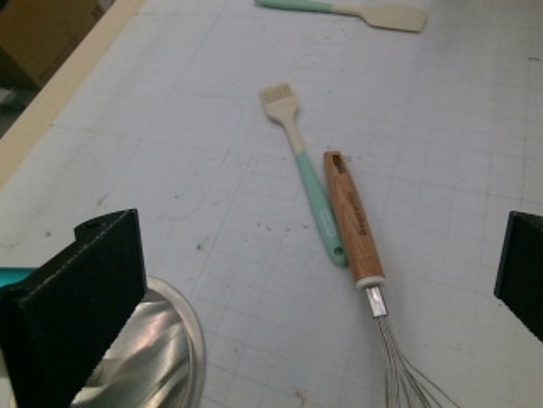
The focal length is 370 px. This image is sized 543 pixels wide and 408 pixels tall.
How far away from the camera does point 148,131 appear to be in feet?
1.267

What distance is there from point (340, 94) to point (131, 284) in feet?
1.013

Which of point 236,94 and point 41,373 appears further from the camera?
point 236,94

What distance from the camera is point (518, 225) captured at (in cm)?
8.8

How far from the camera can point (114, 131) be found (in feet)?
1.303

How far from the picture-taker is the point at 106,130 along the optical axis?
0.402m

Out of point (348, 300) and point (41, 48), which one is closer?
point (348, 300)

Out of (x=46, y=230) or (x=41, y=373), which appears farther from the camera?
(x=46, y=230)

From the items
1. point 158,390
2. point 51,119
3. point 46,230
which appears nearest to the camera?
point 158,390

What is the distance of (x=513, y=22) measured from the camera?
1.163ft

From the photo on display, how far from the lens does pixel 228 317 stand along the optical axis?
271mm

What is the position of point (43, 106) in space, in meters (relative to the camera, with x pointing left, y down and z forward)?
(0.278, -0.119, 0.455)

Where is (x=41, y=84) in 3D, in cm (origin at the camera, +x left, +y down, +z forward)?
(95.1, -49.6, 154.7)

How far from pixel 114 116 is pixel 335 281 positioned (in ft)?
0.992

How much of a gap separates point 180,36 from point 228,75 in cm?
10.8

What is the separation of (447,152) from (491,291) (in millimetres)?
117

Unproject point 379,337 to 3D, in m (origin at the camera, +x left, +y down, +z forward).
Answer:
(-0.071, 0.088, 0.241)

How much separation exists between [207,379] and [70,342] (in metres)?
0.206

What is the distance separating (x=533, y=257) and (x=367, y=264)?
163 millimetres

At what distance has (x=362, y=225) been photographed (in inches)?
10.29

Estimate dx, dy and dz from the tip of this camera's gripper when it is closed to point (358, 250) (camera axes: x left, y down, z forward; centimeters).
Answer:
(-4.6, 2.4, 13.6)

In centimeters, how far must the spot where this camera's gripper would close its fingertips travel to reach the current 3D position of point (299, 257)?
17.2

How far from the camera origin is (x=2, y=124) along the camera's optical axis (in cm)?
150.8

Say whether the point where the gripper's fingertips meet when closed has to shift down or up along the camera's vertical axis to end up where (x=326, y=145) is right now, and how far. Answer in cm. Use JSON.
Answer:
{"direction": "up", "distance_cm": 6.0}

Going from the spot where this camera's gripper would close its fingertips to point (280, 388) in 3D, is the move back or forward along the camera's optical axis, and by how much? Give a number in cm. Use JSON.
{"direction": "forward", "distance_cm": 12.7}

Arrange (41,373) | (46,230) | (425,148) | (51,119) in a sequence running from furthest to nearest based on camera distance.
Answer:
1. (51,119)
2. (46,230)
3. (425,148)
4. (41,373)

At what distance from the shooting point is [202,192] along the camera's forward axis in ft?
1.089
